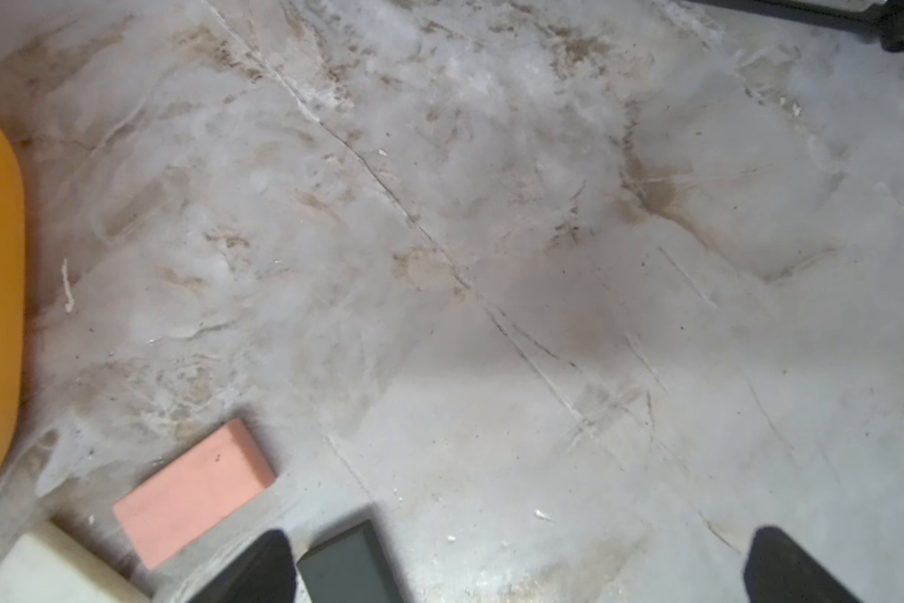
- Which direction, right or left in the image, do you nudge the pink eraser at (x=193, y=492) to move it farther from the dark grey eraser at (x=359, y=602)?
- left
- If the photo were rotated a quarter turn counterclockwise, would the white eraser at (x=59, y=595) end up nearer the top or bottom?
- bottom
- In a mirror-image copy of this picture, where would the white eraser at (x=59, y=595) be relative to the dark grey eraser at (x=359, y=602): right or left?
- right
